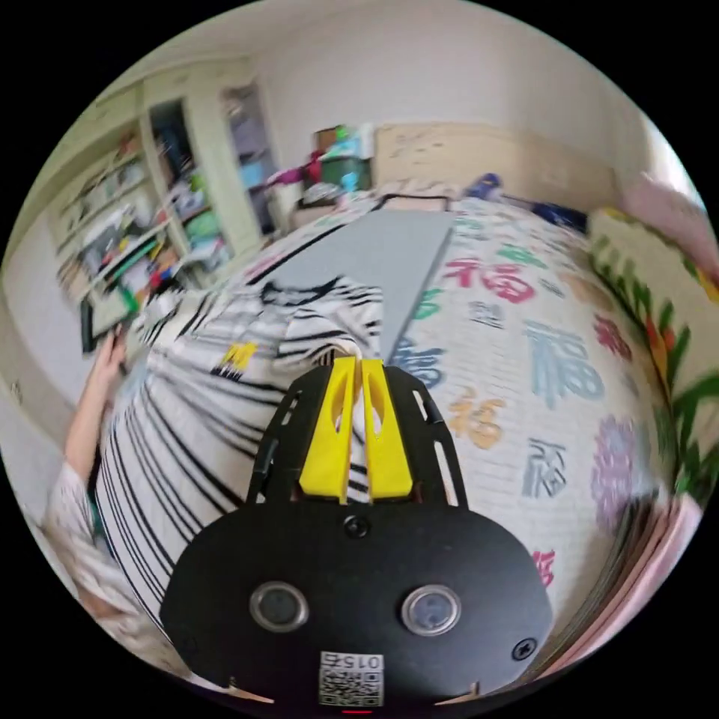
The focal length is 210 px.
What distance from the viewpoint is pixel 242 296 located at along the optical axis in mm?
676

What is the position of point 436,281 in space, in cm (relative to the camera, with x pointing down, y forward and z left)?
(-24.1, 54.2, -21.6)

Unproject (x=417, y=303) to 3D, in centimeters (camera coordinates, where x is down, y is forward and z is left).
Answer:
(-15.8, 49.3, -14.3)

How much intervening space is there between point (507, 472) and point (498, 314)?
35.4 centimetres

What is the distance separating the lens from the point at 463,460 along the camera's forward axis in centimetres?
26.2

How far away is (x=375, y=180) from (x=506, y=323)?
2665 millimetres

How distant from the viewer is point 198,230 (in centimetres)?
212.1

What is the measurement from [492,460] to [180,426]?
0.605m

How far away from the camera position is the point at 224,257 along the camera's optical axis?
8.634 feet

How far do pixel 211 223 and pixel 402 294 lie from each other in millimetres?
3399

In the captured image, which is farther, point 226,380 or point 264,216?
point 264,216

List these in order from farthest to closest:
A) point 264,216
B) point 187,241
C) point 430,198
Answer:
point 264,216, point 187,241, point 430,198

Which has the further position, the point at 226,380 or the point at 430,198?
the point at 430,198

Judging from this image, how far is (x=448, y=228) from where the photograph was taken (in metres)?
0.885

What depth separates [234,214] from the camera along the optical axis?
2.375 metres

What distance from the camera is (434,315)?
1.492 ft

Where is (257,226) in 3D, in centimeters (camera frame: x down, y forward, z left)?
(-232.7, 279.7, 167.7)

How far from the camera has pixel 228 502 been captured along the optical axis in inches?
10.18

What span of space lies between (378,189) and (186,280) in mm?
2573

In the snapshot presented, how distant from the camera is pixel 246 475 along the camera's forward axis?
0.937 ft

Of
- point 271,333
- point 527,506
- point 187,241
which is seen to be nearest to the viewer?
point 527,506

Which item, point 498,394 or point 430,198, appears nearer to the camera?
point 498,394

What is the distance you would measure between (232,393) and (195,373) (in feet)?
0.617
